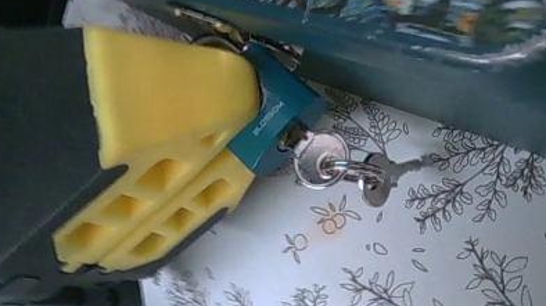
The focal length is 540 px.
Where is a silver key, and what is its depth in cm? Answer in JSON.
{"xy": [316, 148], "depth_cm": 13.1}
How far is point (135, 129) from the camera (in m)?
0.12
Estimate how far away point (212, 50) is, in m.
0.13
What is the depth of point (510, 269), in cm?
14.0
